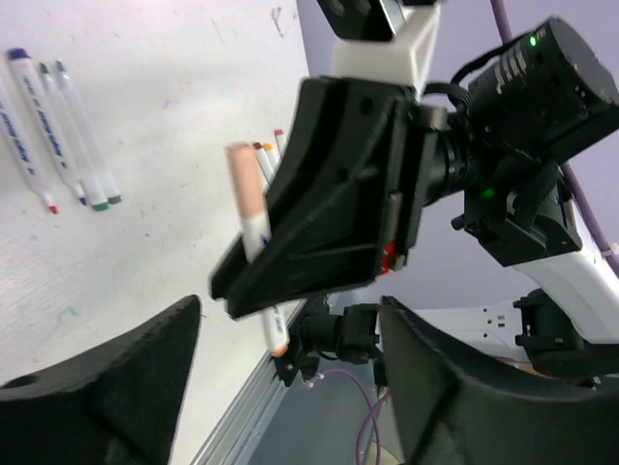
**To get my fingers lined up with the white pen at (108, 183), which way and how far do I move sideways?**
That's 0.160 meters to the left.

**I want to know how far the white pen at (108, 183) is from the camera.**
0.306 meters, roughly.

